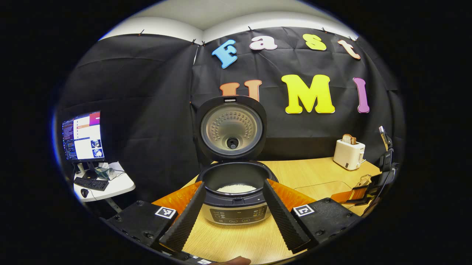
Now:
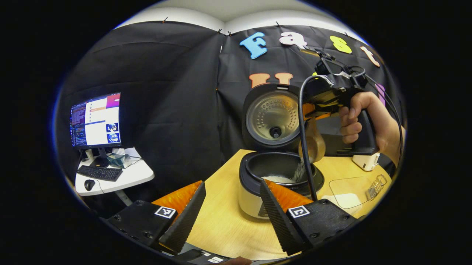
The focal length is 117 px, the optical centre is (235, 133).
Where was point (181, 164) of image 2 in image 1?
[162, 176]
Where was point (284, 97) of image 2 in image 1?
[236, 108]
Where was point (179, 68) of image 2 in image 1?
[153, 83]
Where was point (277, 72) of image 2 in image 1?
[247, 80]
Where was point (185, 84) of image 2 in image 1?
[159, 99]
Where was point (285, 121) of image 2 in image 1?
[241, 131]
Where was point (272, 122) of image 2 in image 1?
[228, 133]
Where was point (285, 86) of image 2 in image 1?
[232, 98]
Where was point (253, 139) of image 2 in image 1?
[211, 151]
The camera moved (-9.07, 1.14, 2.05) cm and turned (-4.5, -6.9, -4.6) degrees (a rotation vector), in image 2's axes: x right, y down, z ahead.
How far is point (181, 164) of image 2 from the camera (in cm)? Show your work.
Same point in image 1: (162, 176)
Lens distortion: too large to triangulate
Depth by eye ≈ 80.3 cm
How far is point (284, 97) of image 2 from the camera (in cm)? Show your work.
Same point in image 1: (236, 108)
Lens distortion: too large to triangulate
Depth by eye ≈ 28.6 cm
